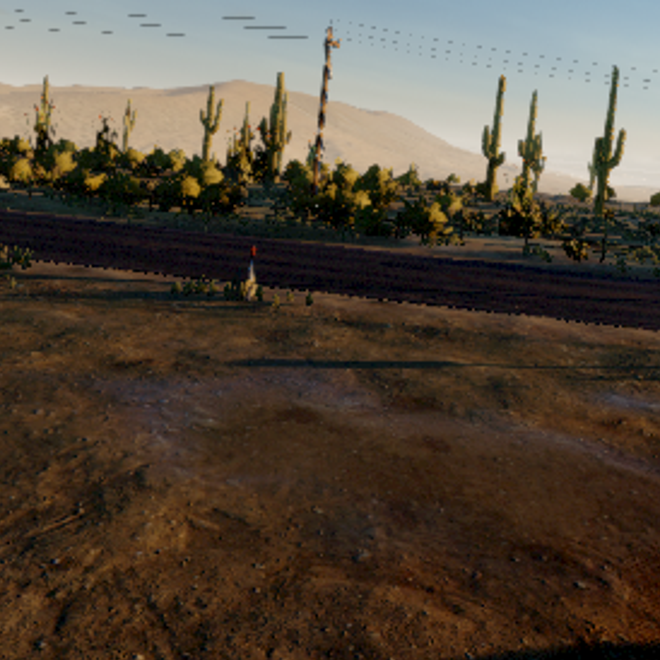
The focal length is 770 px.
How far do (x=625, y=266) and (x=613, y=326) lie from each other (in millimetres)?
11554

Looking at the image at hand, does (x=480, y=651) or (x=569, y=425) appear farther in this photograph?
(x=569, y=425)

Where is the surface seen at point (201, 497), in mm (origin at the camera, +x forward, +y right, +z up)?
(8181, -1191, -1556)

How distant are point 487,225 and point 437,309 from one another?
20209mm

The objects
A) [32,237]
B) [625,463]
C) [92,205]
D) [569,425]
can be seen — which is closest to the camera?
[625,463]

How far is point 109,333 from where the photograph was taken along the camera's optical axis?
13.8m

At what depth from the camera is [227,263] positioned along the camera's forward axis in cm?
2081

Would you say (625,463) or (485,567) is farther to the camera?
(625,463)

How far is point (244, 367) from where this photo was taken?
12.4m

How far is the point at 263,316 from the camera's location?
50.7 feet

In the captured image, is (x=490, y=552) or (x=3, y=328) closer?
(x=490, y=552)

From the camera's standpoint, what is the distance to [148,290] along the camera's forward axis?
17089mm

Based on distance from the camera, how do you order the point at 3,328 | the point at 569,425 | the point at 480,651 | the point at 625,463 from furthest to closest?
the point at 3,328, the point at 569,425, the point at 625,463, the point at 480,651

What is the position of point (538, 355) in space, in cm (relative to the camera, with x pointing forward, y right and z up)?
(1401, 387, -41)

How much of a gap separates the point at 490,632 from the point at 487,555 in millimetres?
1202

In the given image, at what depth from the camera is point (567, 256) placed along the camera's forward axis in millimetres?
28116

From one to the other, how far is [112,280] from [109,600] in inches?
483

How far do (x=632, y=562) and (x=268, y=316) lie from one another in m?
9.34

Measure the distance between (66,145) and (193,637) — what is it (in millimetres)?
80080

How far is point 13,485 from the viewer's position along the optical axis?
8.30 meters

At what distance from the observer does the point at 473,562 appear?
23.9 feet

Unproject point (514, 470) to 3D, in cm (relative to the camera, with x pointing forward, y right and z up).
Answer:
(920, 220, -159)

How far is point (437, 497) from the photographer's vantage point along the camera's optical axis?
27.7 feet
